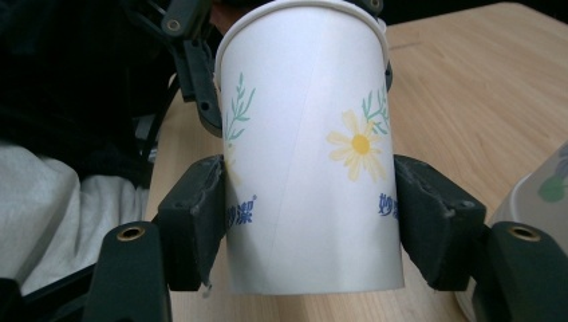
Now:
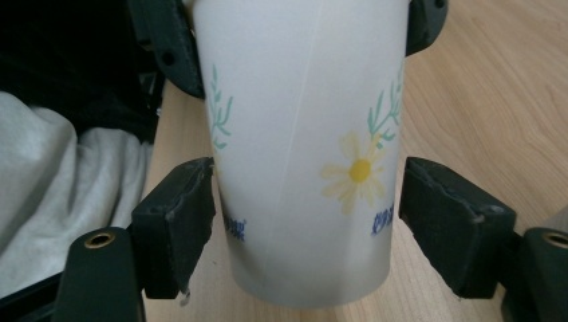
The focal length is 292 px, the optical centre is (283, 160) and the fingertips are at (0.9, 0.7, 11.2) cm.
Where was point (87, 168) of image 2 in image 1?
[89, 213]
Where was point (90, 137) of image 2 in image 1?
[90, 184]
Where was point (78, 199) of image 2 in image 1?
[82, 241]
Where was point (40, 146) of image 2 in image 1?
[51, 193]
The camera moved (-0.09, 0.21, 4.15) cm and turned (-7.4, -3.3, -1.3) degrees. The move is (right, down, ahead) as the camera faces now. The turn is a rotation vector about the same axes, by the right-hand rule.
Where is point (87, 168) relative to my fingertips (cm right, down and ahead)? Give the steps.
Same point in image 1: (89, 213)
Lens distortion: small
With the camera's turn undone = (89, 213) rotated by (7.4, 3.3, 1.3) degrees = (114, 170)
Parallax in x = 114 - 87 = 27 px
Pixels from centre = 114 - 283 = -169 px
Depth = (focal length * move right - pixels from centre * move ahead) / parallax = (292 * (-0.09) - (-169) * 4.15) / 27 = (-26.28 - (-701.35)) / 27 = 675.07 / 27 = 25.0 cm
Right of the camera = (x - centre x) * depth / focal length = (87 - 283) * 25.0 / 292 = -16.8 cm
Down from the camera = (y - centre y) * depth / focal length = (168 - 160) * 25.0 / 292 = 0.7 cm
From the fingertips = (right, down, depth) - fingertips = (-16.8, 0.7, 25.0) - (0.9, 0.7, 11.2) = (-17.7, 0.0, 13.8) cm
Between the fingers? no
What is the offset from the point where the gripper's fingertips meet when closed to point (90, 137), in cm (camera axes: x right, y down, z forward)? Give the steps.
Same point in image 1: (90, 184)
Lens distortion: small
With the camera's turn undone = (90, 184) rotated by (7.4, 3.3, 1.3) degrees = (113, 142)
Parallax in x = 113 - 90 = 23 px
Pixels from centre = 113 - 283 = -170 px
Depth = (focal length * move right - pixels from centre * move ahead) / parallax = (292 * (-0.09) - (-170) * 4.15) / 23 = (-26.28 - (-705.5)) / 23 = 679.22 / 23 = 29.5 cm
Right of the camera: about -19.6 cm
Down from the camera: about -2.4 cm
From the fingertips = (right, down, depth) - fingertips = (-19.6, -2.4, 29.5) - (0.9, 0.7, 11.2) = (-20.5, -3.1, 18.3) cm
Between the fingers? no
